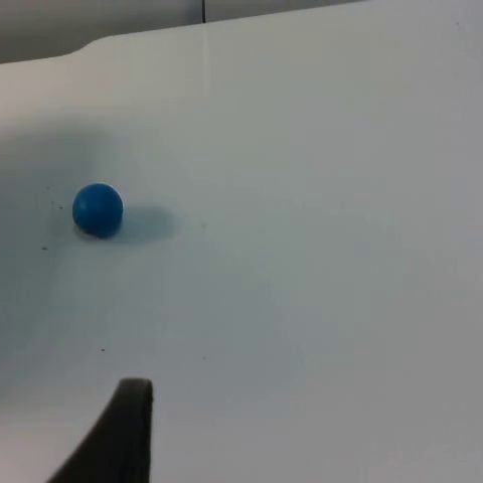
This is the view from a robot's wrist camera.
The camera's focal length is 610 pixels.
To grasp the blue ball, what opening width is needed?

3.9 cm

